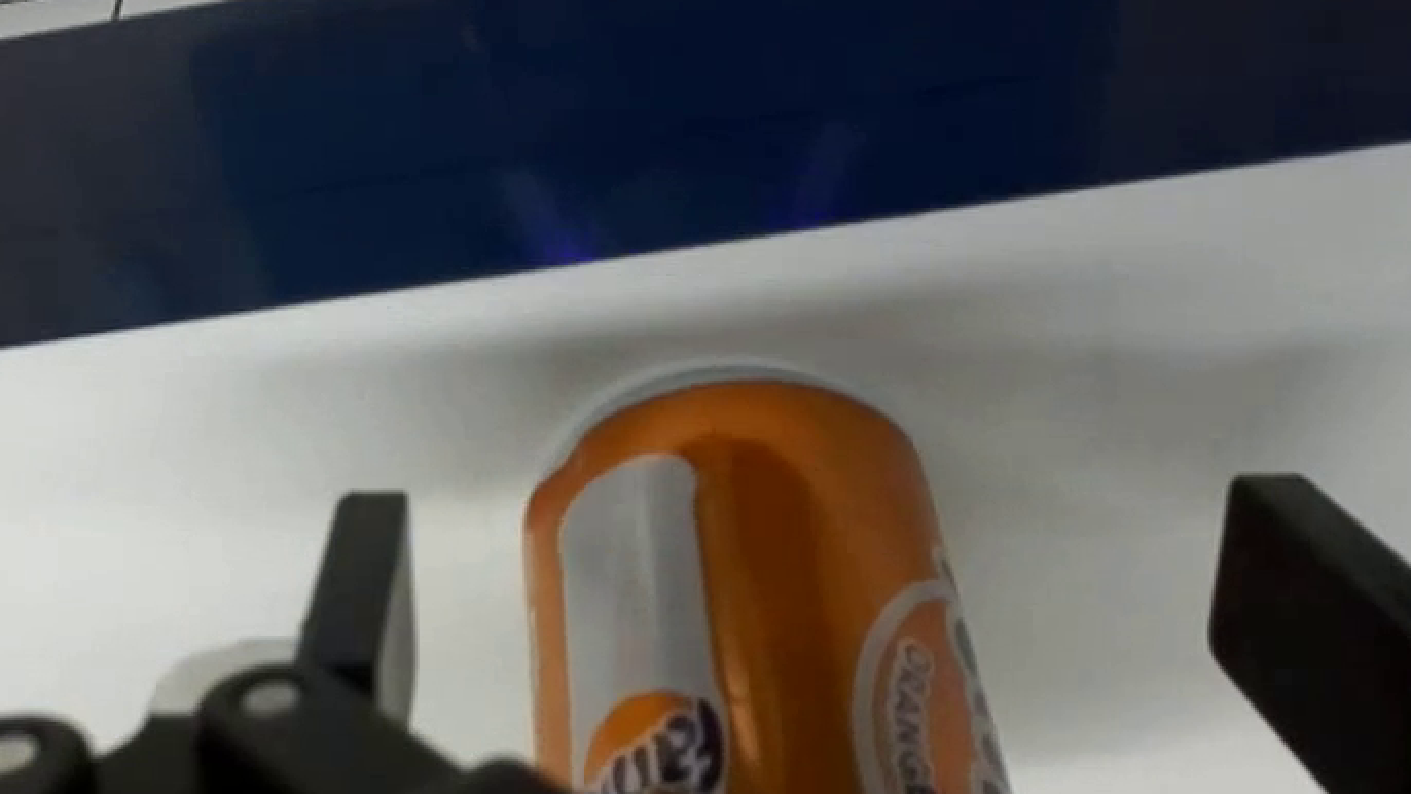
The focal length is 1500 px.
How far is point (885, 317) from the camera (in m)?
0.19
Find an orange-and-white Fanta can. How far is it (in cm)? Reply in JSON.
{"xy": [760, 694], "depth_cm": 16.8}
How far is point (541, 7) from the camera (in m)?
0.22
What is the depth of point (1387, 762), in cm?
12.8
